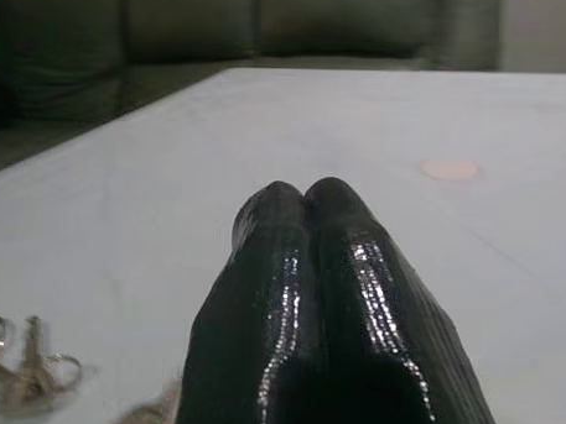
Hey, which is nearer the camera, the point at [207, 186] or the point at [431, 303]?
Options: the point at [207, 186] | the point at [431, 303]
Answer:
the point at [431, 303]
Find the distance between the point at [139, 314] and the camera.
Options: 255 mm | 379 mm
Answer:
255 mm
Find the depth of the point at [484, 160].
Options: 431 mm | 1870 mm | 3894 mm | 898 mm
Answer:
431 mm
